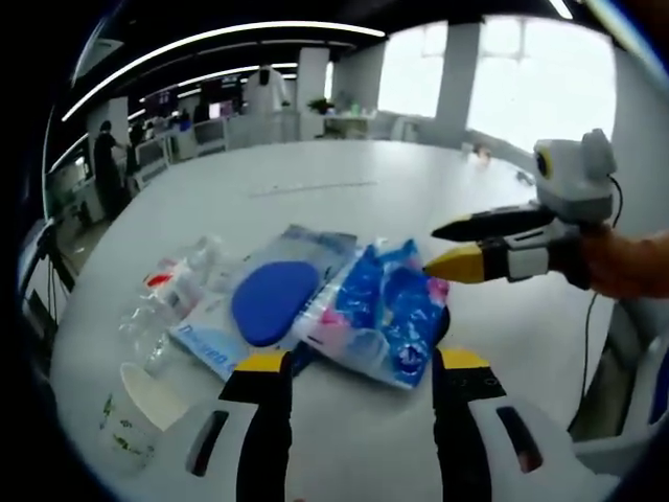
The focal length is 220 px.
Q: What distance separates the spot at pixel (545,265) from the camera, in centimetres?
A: 11.3 centimetres
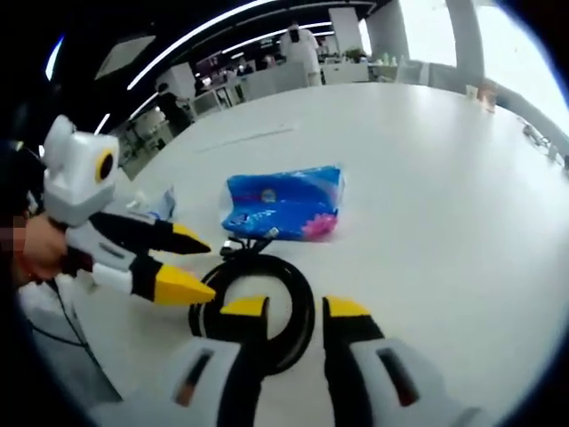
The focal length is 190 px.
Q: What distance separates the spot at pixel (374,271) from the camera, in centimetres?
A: 14.2 centimetres
